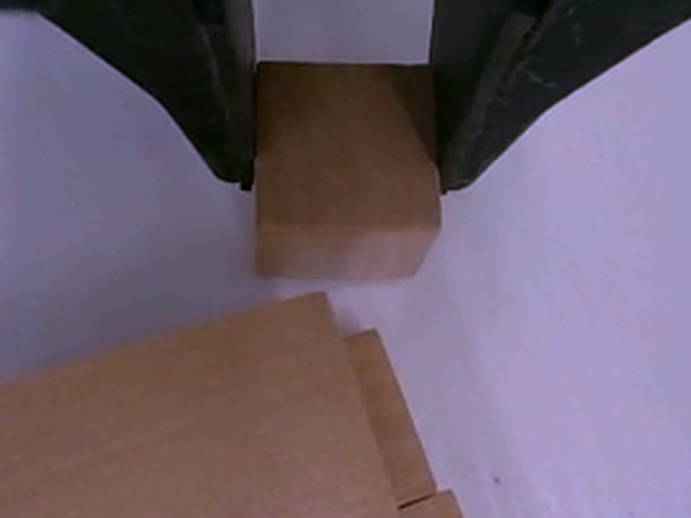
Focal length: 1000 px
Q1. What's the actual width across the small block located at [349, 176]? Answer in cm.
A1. 2.5 cm.

